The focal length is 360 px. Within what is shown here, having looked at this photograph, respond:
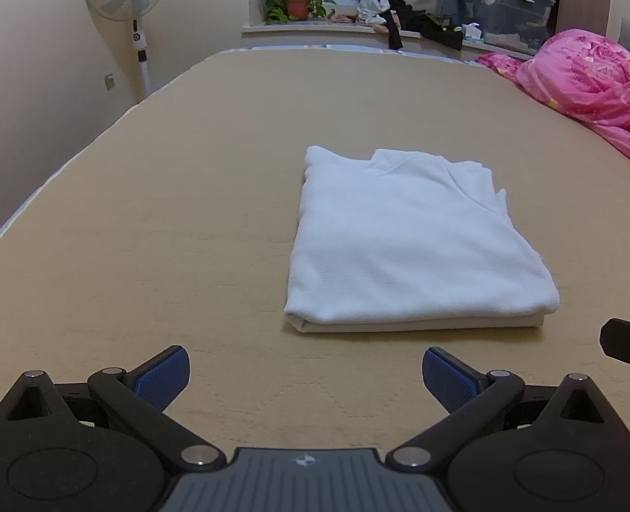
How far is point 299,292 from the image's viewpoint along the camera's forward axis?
300 mm

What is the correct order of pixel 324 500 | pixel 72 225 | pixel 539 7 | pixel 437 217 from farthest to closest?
pixel 539 7 → pixel 72 225 → pixel 437 217 → pixel 324 500

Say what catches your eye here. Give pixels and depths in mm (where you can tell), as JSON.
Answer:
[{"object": "standing fan", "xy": [130, 2], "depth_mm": 1350}, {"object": "plastic storage bin", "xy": [503, 11], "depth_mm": 1603}, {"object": "tan bed", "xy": [124, 239], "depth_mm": 396}, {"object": "pink quilt", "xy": [619, 104]}, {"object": "white garment", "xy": [415, 244], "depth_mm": 318}]

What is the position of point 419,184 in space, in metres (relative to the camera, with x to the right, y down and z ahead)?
(0.125, -0.085, 0.417)

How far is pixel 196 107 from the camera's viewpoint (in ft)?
2.467

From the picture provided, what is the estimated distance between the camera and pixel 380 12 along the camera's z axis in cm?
171.4

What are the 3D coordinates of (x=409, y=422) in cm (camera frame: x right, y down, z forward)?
(6.9, 12.1, 23.9)

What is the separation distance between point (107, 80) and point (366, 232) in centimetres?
203.2

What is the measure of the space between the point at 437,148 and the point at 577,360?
0.436 metres

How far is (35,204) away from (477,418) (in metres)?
0.649

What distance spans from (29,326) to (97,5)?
1889mm

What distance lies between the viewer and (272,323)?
308 mm

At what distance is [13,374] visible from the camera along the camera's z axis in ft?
0.805

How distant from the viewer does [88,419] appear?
7.9 centimetres

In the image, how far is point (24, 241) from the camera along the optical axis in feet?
1.300

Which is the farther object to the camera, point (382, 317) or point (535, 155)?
point (535, 155)

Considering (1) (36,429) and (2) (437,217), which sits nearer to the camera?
(1) (36,429)

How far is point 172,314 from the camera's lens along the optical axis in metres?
0.314
